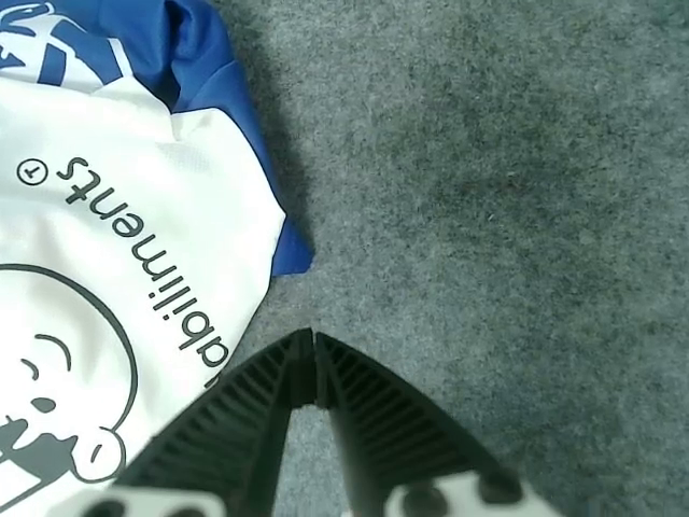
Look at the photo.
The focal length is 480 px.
(1) how far away is point x=301, y=32 from the camera in this shot
a) 25.2 centimeters
b) 54.4 centimeters
Solution: a
(2) how far away is point x=582, y=177 from the camera in this shot
a) 74.0 centimeters
b) 13.7 centimeters
c) 24.0 centimeters
d) 42.2 centimeters
Solution: c
(3) how far away is point x=501, y=41 from the camera in this shot
a) 49.7 centimeters
b) 24.3 centimeters
Solution: b
(4) how far away is point x=543, y=450 from the camera in this shot
a) 48.5 centimeters
b) 96.3 centimeters
c) 24.4 centimeters
Solution: c
(5) how far away is point x=52, y=406 from the camera in this shot
a) 21.3 centimeters
b) 14.0 centimeters
c) 9.2 centimeters
Solution: a
